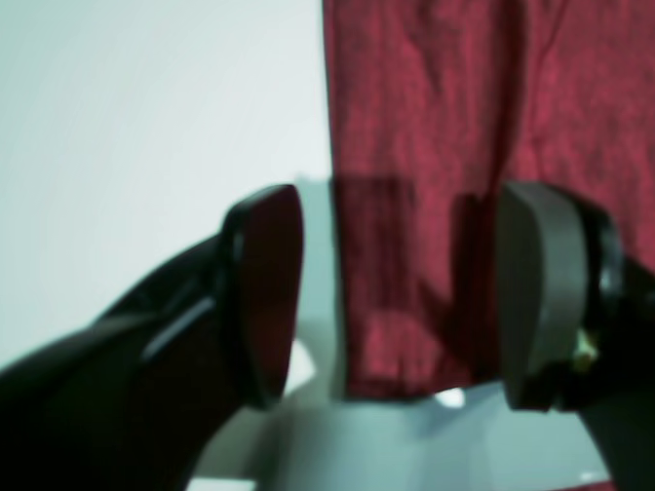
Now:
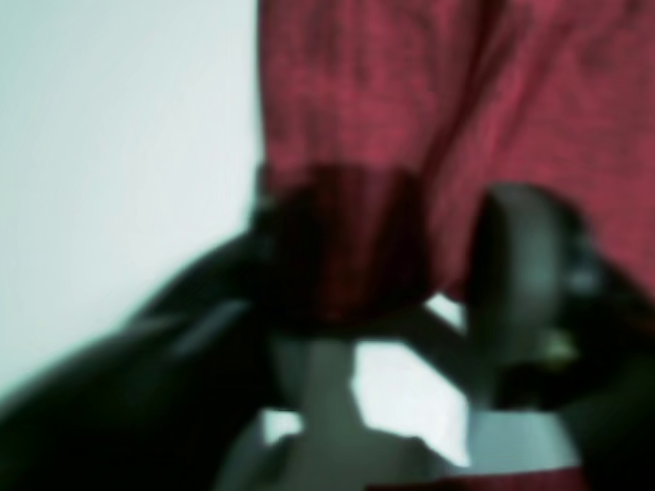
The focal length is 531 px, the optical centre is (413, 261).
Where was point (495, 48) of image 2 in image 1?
[511, 162]
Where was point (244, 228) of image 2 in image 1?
[334, 314]
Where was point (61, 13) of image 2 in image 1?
[184, 159]
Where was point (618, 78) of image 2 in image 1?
[608, 174]
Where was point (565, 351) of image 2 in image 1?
on the gripper
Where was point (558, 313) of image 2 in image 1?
on the gripper
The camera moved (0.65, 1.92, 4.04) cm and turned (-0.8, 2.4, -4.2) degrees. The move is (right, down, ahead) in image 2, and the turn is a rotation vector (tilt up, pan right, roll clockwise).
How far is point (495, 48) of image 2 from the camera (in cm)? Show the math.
Match in image 1: (511, 162)
Lens distortion: small
Without the rotation = (511, 162) rotated by (0.8, -2.4, 4.2) degrees = (496, 162)
Parallax in y = 162 - 48 = 114 px
Pixels from centre = 162 - 261 = -99 px
Depth = (focal length × move down - pixels from centre × move ahead) / parallax = (531 × 1.92 - (-99) × 4.04) / 114 = (1019.52 - (-399.96)) / 114 = 1419.48 / 114 = 12.5 cm
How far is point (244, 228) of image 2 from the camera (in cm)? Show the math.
Match in image 1: (334, 314)
Lens distortion: small
Without the rotation = (334, 314) rotated by (0.8, -2.4, 4.2) degrees = (308, 300)
Parallax in y = 300 - 228 = 72 px
Pixels from centre = 300 - 261 = 39 px
Depth = (focal length × move down - pixels from centre × move ahead) / parallax = (531 × 1.92 - 39 × 4.04) / 72 = (1019.52 - 157.56) / 72 = 861.96 / 72 = 12.0 cm
